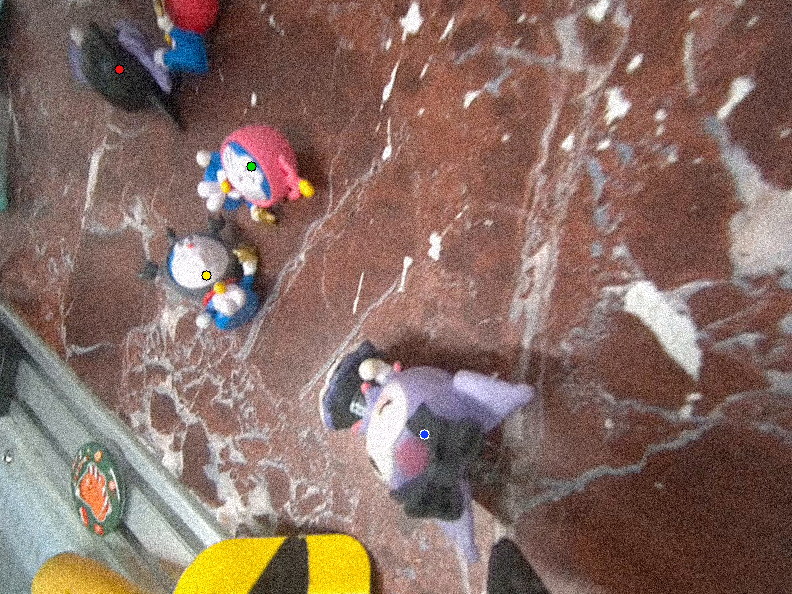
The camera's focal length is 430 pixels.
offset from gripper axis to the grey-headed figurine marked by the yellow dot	left: 7.6 cm / up: 1.7 cm
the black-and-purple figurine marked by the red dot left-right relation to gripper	left
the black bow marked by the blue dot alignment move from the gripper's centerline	right: 1.0 cm / up: 0.5 cm
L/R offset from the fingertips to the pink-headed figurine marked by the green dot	left: 5.2 cm
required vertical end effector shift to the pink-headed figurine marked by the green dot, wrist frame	up: 5.9 cm
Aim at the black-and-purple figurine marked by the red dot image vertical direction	up
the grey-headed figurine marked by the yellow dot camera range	18.3 cm
